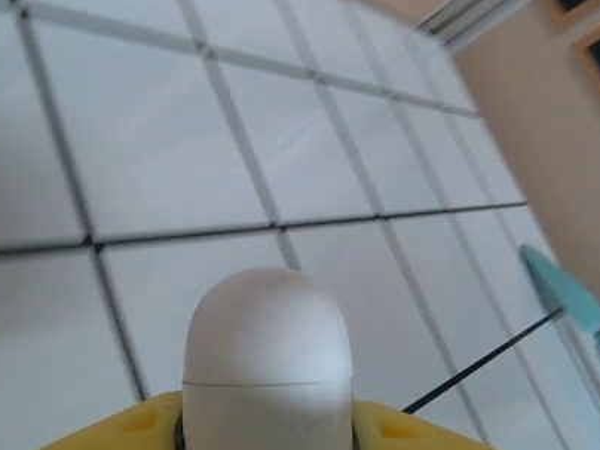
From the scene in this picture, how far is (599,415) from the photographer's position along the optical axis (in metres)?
0.471

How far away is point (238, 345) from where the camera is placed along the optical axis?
0.068 metres

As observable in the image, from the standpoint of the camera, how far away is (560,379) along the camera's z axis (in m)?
0.446

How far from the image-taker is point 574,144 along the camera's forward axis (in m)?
0.617

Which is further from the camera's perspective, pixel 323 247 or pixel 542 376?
pixel 542 376

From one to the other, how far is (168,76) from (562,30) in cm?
50.3

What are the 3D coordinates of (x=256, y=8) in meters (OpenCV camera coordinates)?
(-0.027, -0.134, 0.359)

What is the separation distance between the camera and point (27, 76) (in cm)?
20.4

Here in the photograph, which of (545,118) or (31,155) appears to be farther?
(545,118)

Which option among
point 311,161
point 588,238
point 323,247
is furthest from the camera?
point 588,238

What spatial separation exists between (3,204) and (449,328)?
261 mm

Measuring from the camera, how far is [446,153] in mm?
488

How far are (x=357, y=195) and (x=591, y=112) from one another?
1.257 ft

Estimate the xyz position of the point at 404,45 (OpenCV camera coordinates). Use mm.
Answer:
(95, -164, 540)

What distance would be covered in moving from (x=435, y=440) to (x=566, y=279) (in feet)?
1.565

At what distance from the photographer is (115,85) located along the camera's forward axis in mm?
236

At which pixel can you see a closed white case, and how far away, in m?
[266, 398], 0.066 m

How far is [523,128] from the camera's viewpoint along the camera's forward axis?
64.4 centimetres

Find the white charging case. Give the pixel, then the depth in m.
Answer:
(266, 354), 0.067 m
